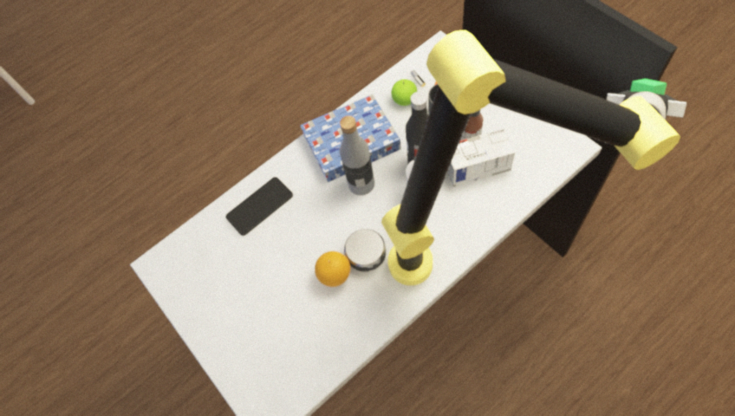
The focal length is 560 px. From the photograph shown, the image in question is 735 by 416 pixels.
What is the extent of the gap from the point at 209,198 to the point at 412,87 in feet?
3.827

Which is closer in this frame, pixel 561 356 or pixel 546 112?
pixel 546 112

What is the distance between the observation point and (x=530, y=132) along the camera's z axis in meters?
1.275

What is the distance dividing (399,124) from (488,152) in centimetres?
24.4

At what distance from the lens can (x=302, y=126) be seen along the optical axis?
1296mm

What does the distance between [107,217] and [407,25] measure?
1.493 meters

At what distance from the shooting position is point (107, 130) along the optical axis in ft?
7.878

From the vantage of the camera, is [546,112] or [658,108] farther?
[658,108]

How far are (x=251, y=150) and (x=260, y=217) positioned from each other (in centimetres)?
109.5

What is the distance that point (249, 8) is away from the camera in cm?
265.5

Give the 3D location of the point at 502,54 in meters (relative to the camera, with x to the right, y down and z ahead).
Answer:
(0.349, -0.398, 1.463)

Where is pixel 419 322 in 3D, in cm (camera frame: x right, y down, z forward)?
(17.2, 38.2, 188.1)

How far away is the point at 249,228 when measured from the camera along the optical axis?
1.225 metres

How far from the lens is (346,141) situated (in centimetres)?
108.8

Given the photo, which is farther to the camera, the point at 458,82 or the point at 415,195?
the point at 415,195

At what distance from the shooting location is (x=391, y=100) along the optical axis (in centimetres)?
135.6

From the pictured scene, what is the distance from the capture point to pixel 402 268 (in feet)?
3.650
